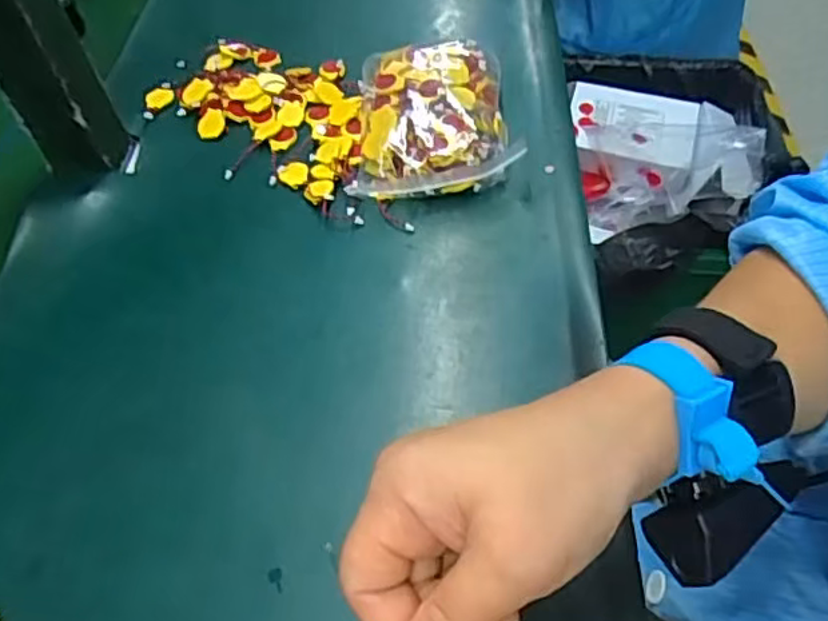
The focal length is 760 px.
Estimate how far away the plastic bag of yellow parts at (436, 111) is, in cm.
52.4
